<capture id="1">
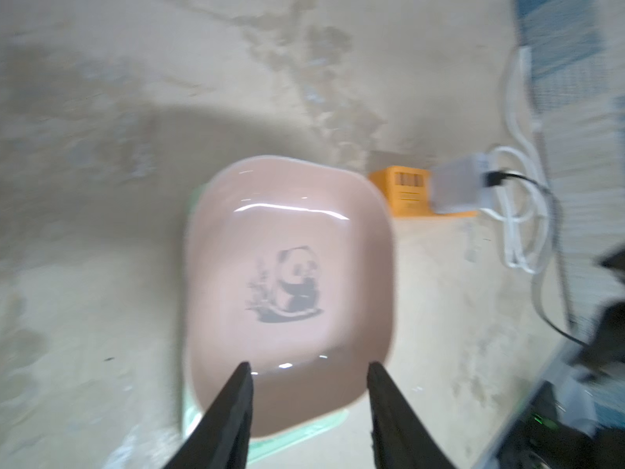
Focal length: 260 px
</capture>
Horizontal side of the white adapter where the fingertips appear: left
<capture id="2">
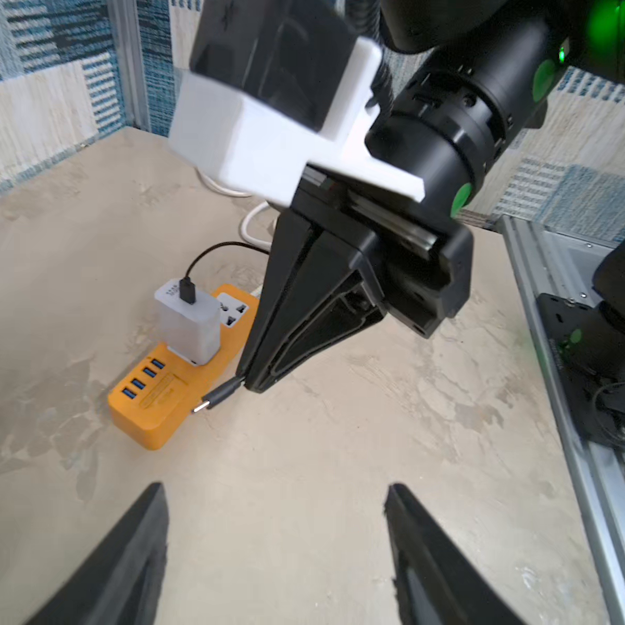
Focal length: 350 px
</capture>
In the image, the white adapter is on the left.
